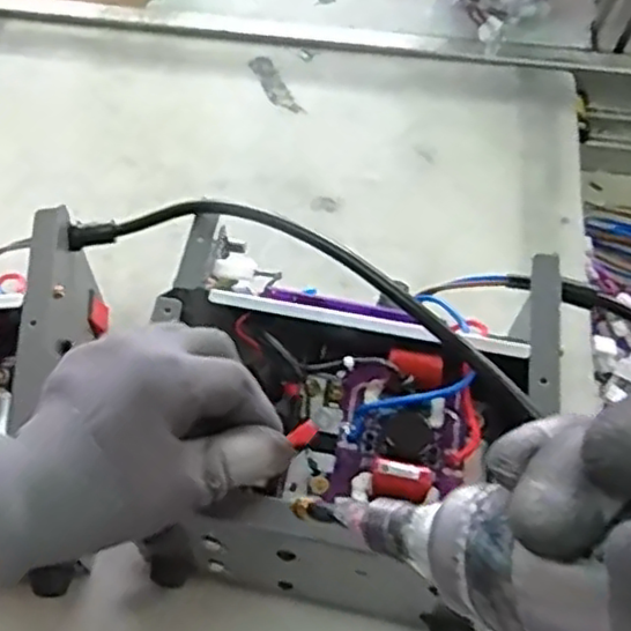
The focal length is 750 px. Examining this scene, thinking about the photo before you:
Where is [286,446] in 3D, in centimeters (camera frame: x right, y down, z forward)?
(-1.4, 5.7, 34.1)

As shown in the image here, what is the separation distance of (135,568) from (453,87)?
0.48 meters

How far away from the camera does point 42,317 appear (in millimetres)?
404

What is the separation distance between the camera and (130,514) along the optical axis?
11.89 inches

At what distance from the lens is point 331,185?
0.64m

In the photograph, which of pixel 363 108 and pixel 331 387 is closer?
pixel 331 387

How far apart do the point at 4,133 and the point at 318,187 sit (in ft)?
0.95

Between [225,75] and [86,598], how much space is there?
1.494 ft

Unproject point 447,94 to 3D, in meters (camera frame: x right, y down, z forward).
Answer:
(0.118, -0.201, 0.679)

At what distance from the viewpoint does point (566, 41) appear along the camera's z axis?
0.70 metres

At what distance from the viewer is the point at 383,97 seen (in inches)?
26.79

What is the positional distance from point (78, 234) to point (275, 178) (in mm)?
227

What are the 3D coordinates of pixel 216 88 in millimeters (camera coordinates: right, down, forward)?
(-92, -212, 678)

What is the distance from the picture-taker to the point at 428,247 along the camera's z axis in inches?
23.83

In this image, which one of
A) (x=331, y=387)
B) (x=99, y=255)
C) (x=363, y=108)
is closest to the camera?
(x=331, y=387)

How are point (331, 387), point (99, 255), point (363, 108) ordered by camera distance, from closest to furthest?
point (331, 387) < point (99, 255) < point (363, 108)

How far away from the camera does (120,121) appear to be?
0.67m

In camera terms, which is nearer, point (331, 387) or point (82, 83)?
point (331, 387)

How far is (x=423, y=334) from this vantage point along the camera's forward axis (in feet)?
1.33

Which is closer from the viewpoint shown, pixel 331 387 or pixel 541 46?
pixel 331 387

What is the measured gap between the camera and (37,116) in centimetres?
65.8

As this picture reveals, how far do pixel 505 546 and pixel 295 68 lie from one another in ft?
1.85

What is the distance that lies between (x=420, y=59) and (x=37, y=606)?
21.57 inches
